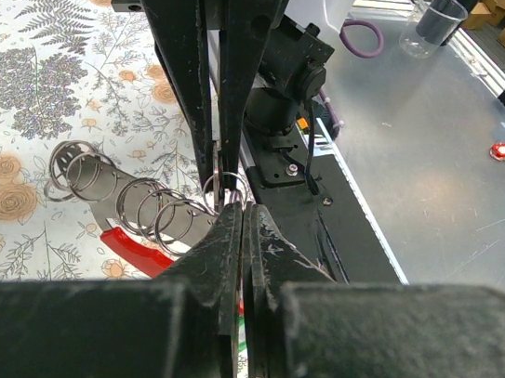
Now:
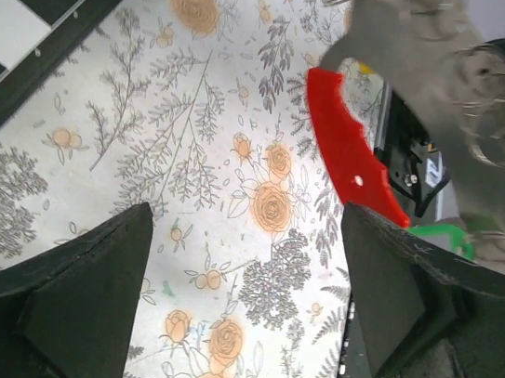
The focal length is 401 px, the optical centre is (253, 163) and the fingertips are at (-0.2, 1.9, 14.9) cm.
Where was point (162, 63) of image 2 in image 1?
[5, 265]
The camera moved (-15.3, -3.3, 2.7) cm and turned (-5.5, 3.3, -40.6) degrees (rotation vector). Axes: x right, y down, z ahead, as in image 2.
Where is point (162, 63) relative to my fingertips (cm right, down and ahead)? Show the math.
In image 1: (5, 265)
Lens distortion: small
Corrected for the turn = (5, 265) rotated by (5.5, -3.3, 40.6) degrees = (-21, 31)
Disparity in x = -21 − 162 = -183 px
Pixels from centre = -21 − 253 = -274 px
Depth = (focal length × move right − pixels from centre × move ahead) / disparity = (401 × (-15.3) − (-274) × 2.7) / (-183) = (-6135.3 − (-739.8)) / (-183) = -5395.5 / (-183) = 29.5 cm
Right of the camera = (x − centre x) × depth / focal length = (162 − 253) × 29.5 / 401 = -6.7 cm
Down from the camera = (y − centre y) × depth / focal length = (63 − 163) × 29.5 / 401 = -7.4 cm
Offset = (right, down, depth) − fingertips = (-6.7, -7.4, 29.5) − (-0.2, 1.9, 14.9) = (-6.5, -9.3, 14.6) cm
Between the fingers? no
